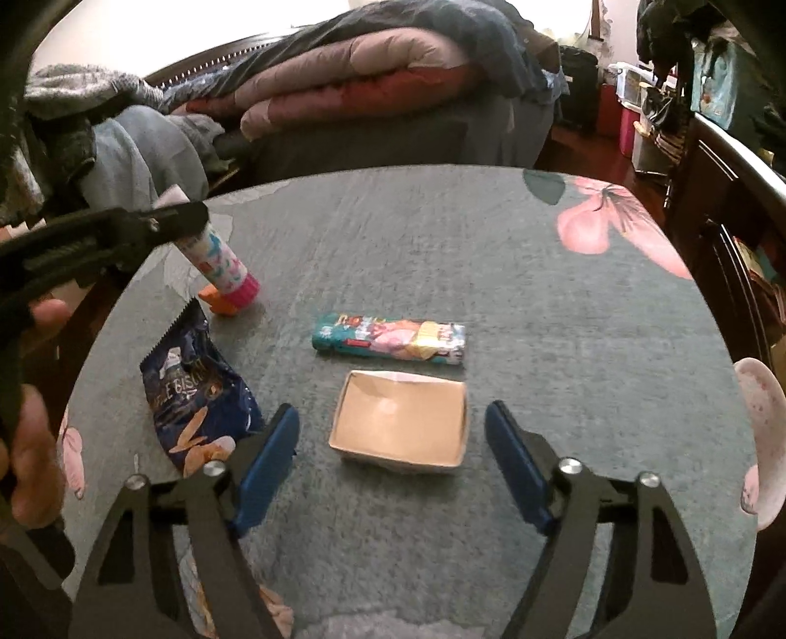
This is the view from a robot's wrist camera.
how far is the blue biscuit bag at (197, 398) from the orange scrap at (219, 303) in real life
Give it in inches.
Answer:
Somewhere around 2.7 inches.
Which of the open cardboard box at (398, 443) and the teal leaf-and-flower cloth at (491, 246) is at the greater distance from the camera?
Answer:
That would be the teal leaf-and-flower cloth.
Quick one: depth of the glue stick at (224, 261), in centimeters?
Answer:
Roughly 14.7 centimeters from the viewpoint.
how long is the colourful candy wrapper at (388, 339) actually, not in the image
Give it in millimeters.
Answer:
79 millimeters, roughly.
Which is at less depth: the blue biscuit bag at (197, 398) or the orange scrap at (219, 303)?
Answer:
The blue biscuit bag is in front.
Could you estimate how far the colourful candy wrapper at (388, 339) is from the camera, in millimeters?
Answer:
146 millimeters from the camera.
